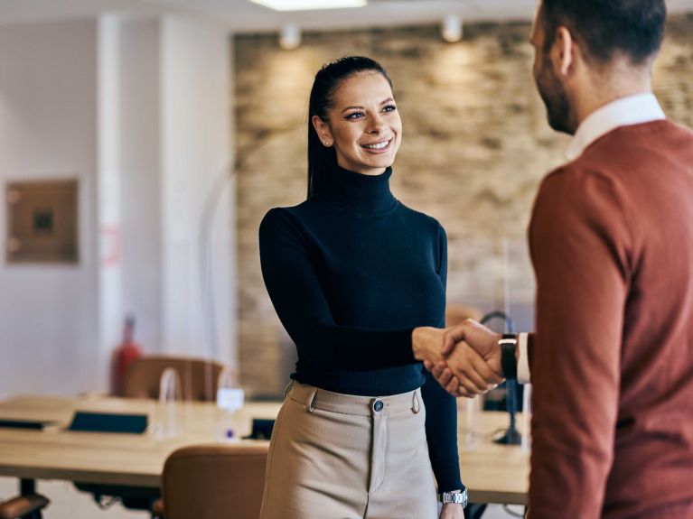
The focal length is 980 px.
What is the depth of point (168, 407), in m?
3.379
